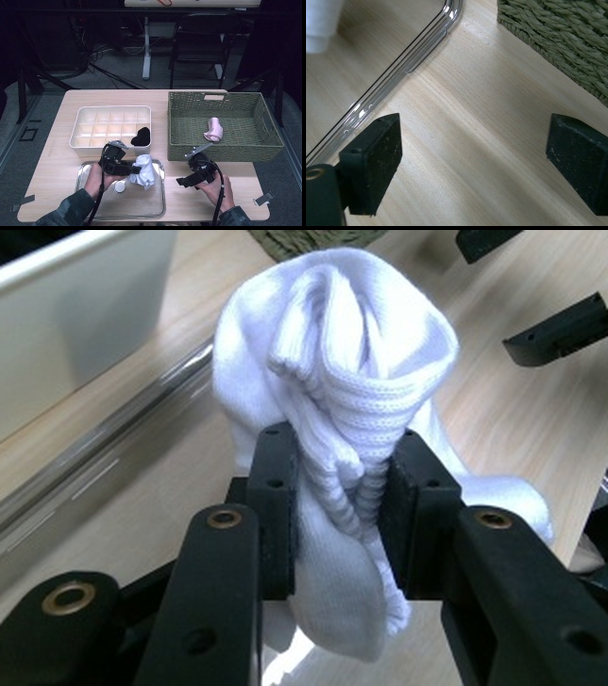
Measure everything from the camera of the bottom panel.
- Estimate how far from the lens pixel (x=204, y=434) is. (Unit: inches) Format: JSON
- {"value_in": 6.8}
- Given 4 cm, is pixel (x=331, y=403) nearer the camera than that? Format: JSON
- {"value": false}
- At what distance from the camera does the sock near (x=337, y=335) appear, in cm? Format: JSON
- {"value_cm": 8.7}
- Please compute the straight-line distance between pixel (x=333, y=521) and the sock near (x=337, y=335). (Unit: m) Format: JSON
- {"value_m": 0.041}
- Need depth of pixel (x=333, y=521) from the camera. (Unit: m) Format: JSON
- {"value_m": 0.094}
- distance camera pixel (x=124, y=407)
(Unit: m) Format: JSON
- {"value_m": 0.165}
